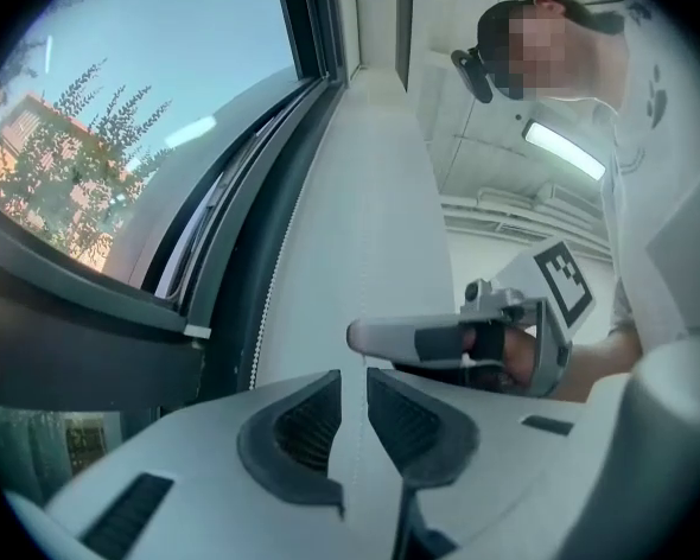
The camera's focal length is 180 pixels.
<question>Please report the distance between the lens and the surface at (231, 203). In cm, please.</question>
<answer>18 cm</answer>
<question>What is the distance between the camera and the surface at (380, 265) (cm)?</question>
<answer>22 cm</answer>
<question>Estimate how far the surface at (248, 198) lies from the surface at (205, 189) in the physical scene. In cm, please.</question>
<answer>10 cm</answer>
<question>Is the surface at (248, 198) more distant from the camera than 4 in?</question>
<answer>yep</answer>
